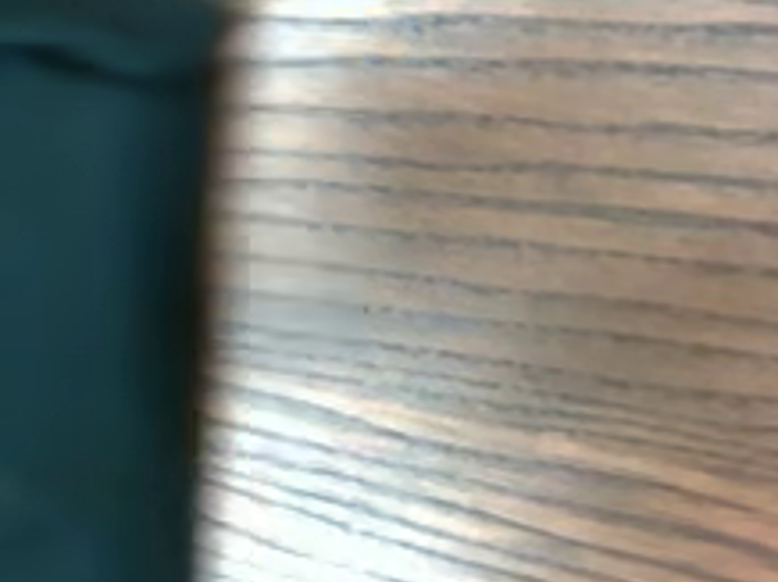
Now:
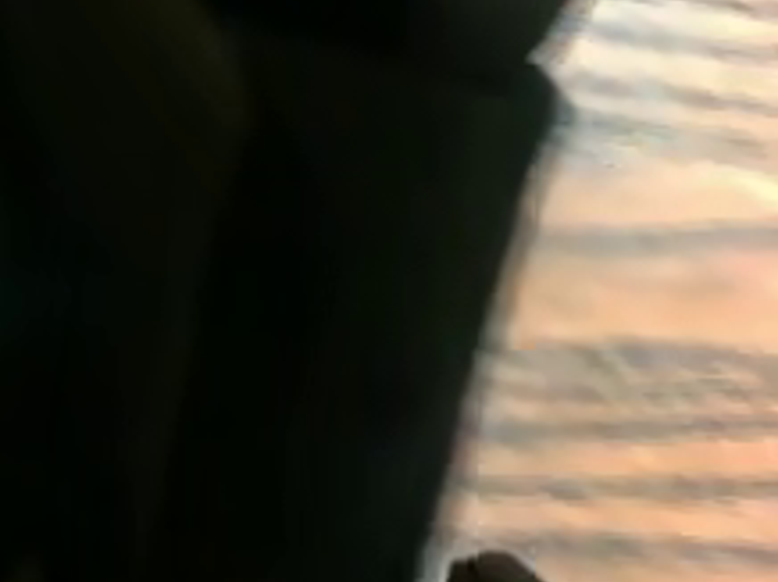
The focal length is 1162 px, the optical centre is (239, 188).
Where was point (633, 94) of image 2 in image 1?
out of view
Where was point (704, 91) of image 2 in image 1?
out of view
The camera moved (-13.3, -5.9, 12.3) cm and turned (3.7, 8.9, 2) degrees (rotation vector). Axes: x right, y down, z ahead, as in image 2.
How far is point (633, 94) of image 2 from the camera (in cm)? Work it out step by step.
Same point in image 1: out of view, so can't triangulate
Depth by eye ≈ 12.1 cm
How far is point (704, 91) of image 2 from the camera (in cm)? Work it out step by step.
Same point in image 1: out of view, so can't triangulate
Depth by eye ≈ 12.0 cm
